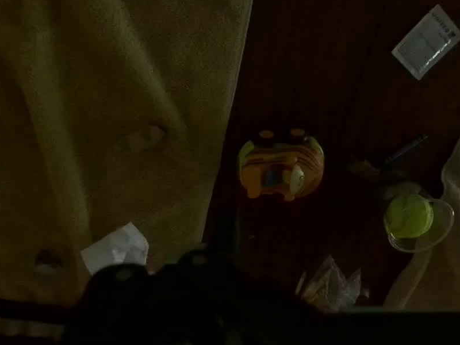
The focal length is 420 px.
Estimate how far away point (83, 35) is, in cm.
47.1
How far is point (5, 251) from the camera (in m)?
0.611
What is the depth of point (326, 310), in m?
0.762
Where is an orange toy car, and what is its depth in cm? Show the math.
Position in the image: (281, 166)
Edge pixels: (238, 168), (323, 163)
Size in the image = √((323 - 238)² + (168 - 163)²) = 85 px
Actual size ≈ 11.6 cm
Depth = focal length × actual size / size in the image = 420 × 11.6 / 85 = 57.3 cm
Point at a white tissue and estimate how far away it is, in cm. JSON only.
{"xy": [123, 246], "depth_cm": 60.2}
